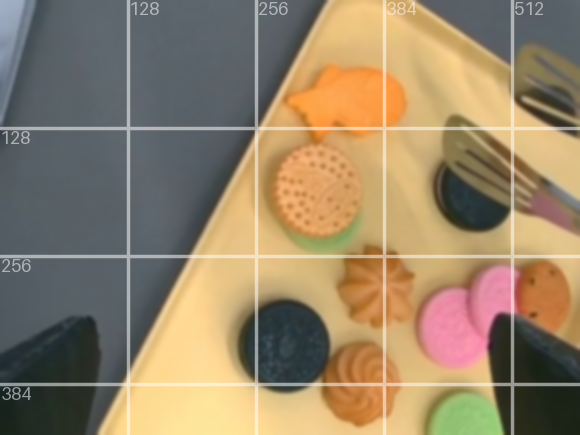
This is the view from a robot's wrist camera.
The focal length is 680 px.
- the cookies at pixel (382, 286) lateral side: right
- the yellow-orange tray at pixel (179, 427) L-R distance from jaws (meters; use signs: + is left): 0.054
